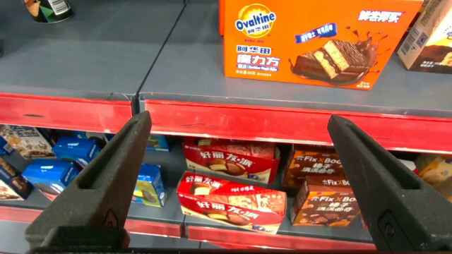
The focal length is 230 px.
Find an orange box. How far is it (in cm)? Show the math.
Position in the image: (318, 42)
Endpoints: (223, 45), (397, 45)
Span in pixels = 397 − 223 = 174 px
True span ≈ 16.9 cm
Depth = focal length × true span / span in pixels = 230 × 16.9 / 174 = 22.3 cm
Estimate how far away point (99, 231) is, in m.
0.061
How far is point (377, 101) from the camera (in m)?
0.248
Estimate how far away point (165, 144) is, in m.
0.678
